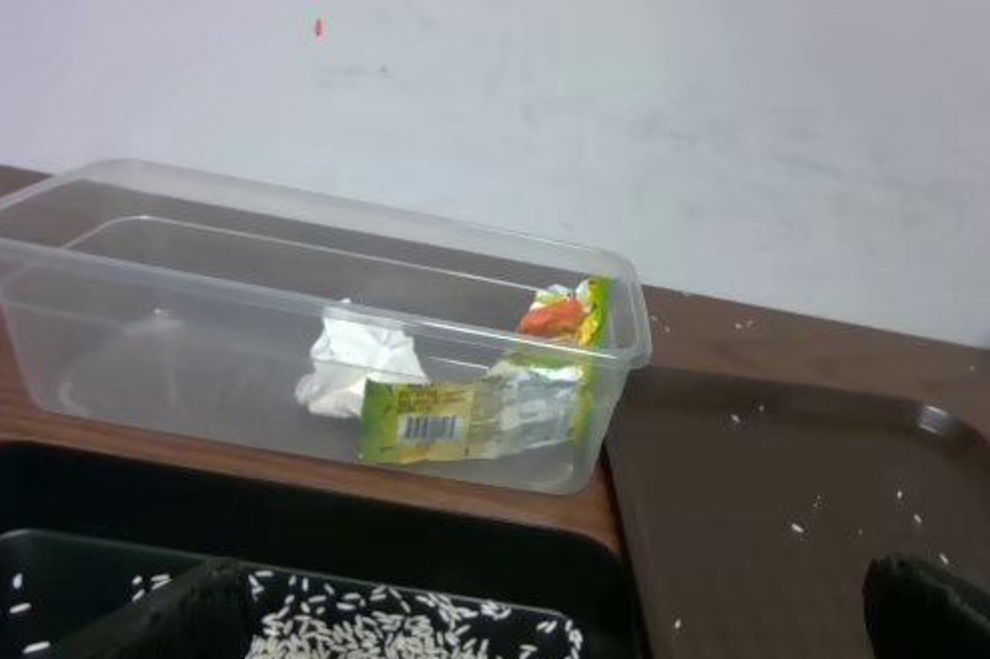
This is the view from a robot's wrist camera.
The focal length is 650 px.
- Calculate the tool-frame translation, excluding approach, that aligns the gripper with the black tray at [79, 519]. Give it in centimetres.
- You'd move 20 centimetres to the left and 11 centimetres down.
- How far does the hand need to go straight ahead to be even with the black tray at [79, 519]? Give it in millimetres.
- Approx. 142 millimetres.
